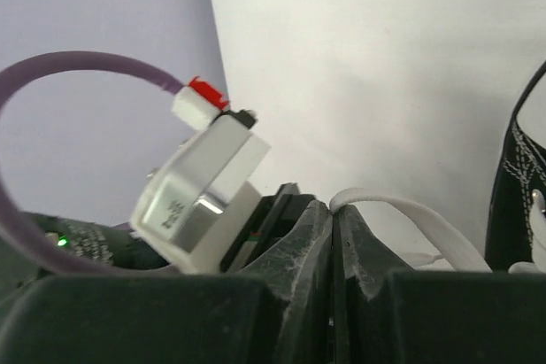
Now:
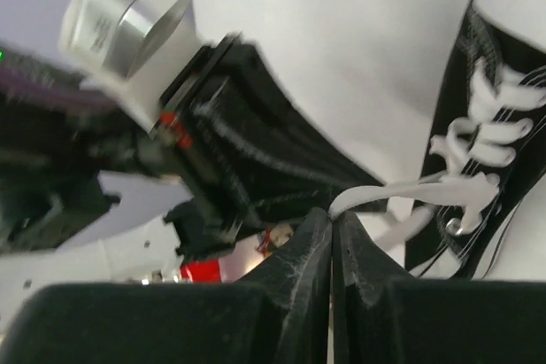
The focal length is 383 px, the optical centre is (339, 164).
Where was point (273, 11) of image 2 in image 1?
[301, 123]
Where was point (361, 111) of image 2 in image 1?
[400, 228]
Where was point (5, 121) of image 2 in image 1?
moved
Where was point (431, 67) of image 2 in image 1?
[475, 185]
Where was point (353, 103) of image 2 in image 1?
[391, 219]
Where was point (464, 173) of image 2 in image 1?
hidden
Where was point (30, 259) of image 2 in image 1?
out of view
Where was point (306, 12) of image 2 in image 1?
[332, 124]
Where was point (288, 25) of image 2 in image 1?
[316, 136]
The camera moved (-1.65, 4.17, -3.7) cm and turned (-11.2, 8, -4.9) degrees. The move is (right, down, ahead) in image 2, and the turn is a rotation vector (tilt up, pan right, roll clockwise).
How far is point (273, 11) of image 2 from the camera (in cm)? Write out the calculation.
Same point in image 1: (301, 123)
Lens distortion: small
With the camera's turn undone = (301, 123) rotated by (11.2, -8, 4.9) degrees = (250, 37)
Disparity in y = 37 - 11 = 26 px
Pixels from centre = 37 - 164 = -127 px
Depth = (focal length * move down - pixels from centre * move ahead) / disparity = (383 * 4.17 - (-127) * (-3.7)) / 26 = (1597.11 - 469.9) / 26 = 1127.21 / 26 = 43.4 cm
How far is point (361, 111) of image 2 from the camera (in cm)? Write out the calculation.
Same point in image 1: (400, 228)
Lens distortion: small
With the camera's turn undone = (400, 228) rotated by (11.2, -8, 4.9) degrees = (343, 155)
Disparity in y = 155 - 111 = 44 px
Pixels from centre = 155 - 164 = -9 px
Depth = (focal length * move down - pixels from centre * move ahead) / disparity = (383 * 4.17 - (-9) * (-3.7)) / 44 = (1597.11 - 33.3) / 44 = 1563.81 / 44 = 35.5 cm
